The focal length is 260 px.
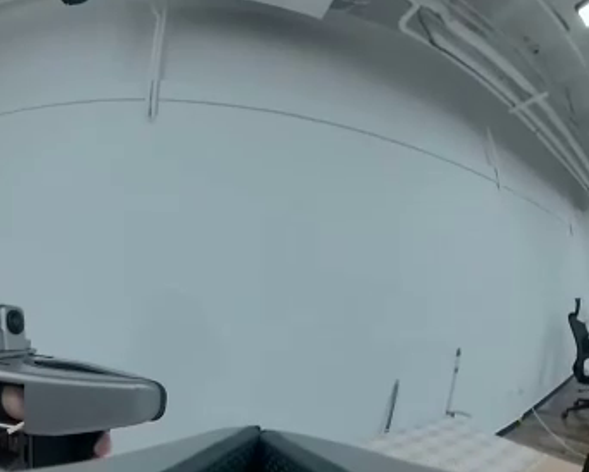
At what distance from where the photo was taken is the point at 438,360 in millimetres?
1286

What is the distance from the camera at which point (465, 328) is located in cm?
142.7

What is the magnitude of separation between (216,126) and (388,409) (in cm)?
159.5

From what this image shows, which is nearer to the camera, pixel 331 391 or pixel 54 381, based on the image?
pixel 54 381

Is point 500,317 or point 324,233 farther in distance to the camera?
point 500,317

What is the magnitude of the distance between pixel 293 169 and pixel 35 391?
1206 mm

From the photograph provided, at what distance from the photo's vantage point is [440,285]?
4.593ft

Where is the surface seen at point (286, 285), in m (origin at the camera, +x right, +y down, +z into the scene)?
(-0.030, 0.202, 1.059)

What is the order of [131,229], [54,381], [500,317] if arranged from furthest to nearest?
[500,317] → [131,229] → [54,381]

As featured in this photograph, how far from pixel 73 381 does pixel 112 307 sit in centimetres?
92.3

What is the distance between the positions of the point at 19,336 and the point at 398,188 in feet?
5.13

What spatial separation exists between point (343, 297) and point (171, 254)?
760mm

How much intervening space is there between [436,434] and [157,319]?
3.341 ft

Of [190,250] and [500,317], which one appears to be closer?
[190,250]

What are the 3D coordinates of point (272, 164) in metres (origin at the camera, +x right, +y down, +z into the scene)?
(-0.093, -0.324, 1.179)

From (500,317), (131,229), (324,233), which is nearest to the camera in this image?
(131,229)

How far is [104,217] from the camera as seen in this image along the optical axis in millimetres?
861

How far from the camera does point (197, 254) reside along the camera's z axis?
3.143ft

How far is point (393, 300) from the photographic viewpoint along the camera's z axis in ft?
4.09

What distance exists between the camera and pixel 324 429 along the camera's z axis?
961mm

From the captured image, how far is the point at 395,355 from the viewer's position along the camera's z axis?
1.18 m

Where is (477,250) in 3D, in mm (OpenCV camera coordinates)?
(1250, 51, 1619)

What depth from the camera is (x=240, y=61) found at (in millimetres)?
1282
